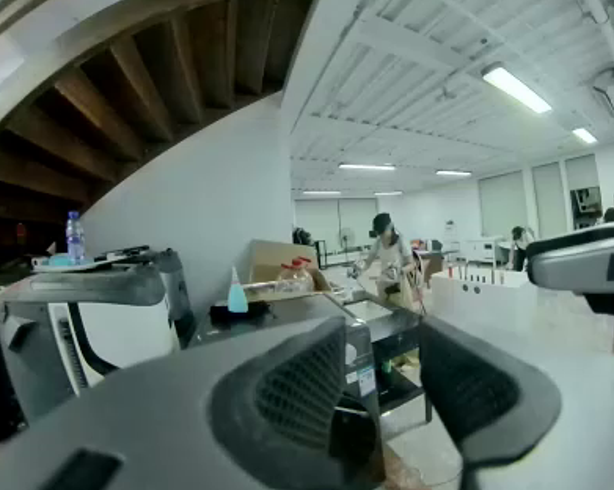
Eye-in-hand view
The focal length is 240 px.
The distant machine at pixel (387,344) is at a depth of 1.27 m.
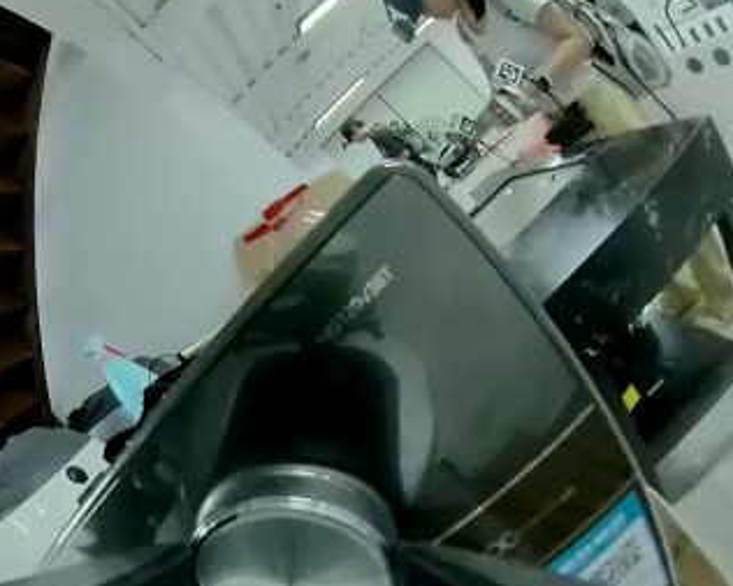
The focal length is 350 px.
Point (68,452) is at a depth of 0.55 m.
